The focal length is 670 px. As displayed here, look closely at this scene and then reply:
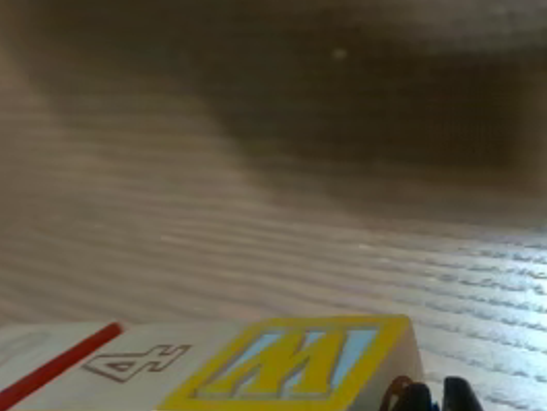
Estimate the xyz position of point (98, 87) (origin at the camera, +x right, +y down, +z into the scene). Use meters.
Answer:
(-0.050, -0.035, 0.214)

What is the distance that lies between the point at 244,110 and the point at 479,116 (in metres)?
0.066

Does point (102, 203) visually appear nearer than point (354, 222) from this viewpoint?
No

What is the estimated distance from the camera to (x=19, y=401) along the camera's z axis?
112 mm

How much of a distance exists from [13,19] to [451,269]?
16.1 cm

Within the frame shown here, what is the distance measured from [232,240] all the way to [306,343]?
9.5cm

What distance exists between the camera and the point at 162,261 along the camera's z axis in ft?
0.726

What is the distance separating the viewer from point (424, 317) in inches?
6.45

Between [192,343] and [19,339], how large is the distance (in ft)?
0.128

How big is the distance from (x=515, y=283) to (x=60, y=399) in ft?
0.306

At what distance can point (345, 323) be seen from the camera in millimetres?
110

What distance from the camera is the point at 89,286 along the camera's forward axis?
25.0 centimetres

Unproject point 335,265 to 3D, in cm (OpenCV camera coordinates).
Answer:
(1.7, 1.6, 17.7)

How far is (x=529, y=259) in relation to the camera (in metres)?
0.141

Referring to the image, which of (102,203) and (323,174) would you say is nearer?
(323,174)

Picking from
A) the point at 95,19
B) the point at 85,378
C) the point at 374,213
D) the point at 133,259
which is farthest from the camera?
the point at 133,259

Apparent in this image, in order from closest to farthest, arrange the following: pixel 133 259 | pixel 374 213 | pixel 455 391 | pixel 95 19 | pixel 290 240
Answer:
pixel 455 391 < pixel 374 213 < pixel 290 240 < pixel 95 19 < pixel 133 259

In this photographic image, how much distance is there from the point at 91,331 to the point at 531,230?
9.0 cm

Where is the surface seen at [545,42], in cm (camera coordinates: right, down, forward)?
(5.4, -3.3, 12.5)

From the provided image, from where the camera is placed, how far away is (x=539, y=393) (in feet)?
0.490

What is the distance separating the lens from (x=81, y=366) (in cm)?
11.8

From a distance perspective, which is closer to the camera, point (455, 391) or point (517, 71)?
point (455, 391)

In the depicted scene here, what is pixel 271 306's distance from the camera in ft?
0.647
